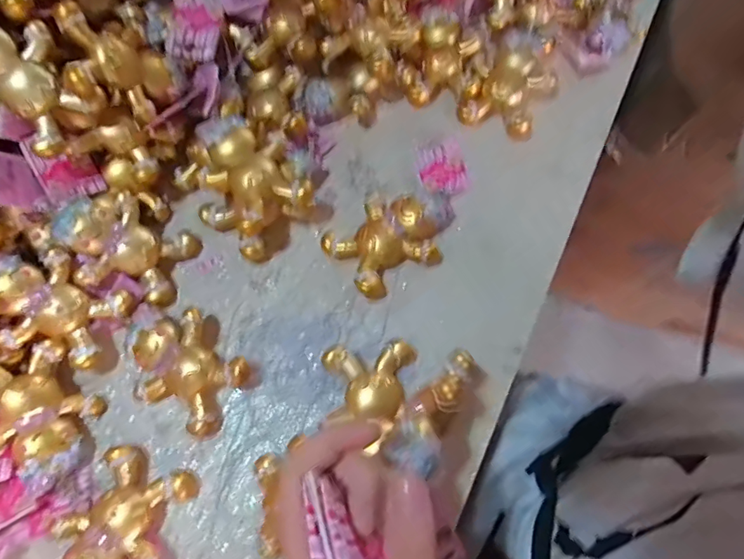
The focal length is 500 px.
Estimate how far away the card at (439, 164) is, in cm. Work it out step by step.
Edge pixels: (449, 139), (449, 195)
Actual span ≈ 5.3 cm
Span in pixels = 195 - 139 = 56 px
Depth = focal length · actual span / span in pixels = 500 · 5.3 / 56 = 47.3 cm
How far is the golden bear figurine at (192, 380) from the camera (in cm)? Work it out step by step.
Edge pixels: (153, 323), (244, 386)
Actual span ≈ 9.0 cm
Span in pixels = √((244 - 153)² + (386 - 323)²) = 111 px
Depth = focal length · actual span / span in pixels = 500 · 9.0 / 111 = 40.5 cm
